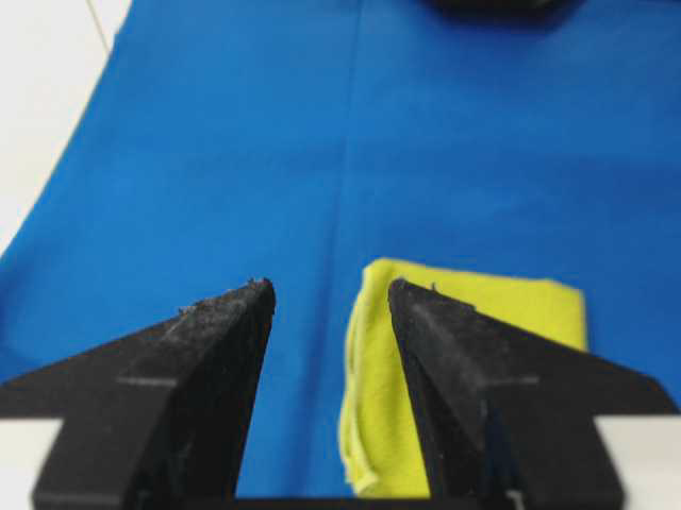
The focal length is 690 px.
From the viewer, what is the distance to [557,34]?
633 millimetres

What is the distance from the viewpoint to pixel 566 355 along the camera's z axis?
0.100 m

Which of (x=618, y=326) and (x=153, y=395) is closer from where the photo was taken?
(x=153, y=395)

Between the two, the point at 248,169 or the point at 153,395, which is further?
the point at 248,169

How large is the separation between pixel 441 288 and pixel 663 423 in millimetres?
378

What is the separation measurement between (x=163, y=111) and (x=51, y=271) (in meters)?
0.173

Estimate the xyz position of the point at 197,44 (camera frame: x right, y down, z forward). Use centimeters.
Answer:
(-12.7, -20.2, 63.0)

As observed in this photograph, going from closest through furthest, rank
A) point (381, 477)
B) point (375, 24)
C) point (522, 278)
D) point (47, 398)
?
point (47, 398), point (381, 477), point (522, 278), point (375, 24)

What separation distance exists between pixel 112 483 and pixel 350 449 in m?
0.330

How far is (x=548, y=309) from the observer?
44.8 cm

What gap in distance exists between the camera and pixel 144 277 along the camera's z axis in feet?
1.589

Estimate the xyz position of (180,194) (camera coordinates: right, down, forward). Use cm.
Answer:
(-11.9, -5.3, 52.8)

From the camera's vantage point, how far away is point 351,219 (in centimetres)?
51.3

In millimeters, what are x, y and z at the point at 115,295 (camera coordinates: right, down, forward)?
(-152, 21, 476)

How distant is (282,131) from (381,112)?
0.085 metres

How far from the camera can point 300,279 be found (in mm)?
482

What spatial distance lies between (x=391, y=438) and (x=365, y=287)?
0.104 m

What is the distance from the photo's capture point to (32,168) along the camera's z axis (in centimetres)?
56.3

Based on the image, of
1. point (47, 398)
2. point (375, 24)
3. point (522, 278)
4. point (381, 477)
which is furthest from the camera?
point (375, 24)

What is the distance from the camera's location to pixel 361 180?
0.535m

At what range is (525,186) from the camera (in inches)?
20.87
